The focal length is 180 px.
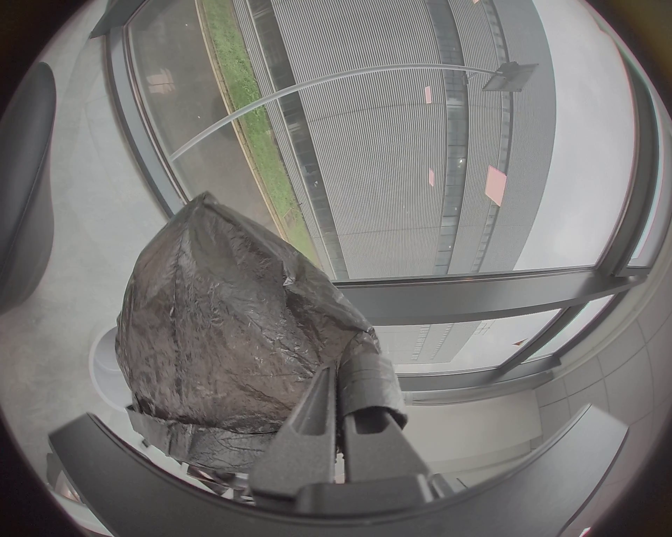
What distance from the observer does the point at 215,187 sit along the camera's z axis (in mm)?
606

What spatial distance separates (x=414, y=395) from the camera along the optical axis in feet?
5.556

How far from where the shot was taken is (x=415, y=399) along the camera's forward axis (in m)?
1.702

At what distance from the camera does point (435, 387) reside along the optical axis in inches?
62.29

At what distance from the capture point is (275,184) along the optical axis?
0.528 metres

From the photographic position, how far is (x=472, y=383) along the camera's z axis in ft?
4.890
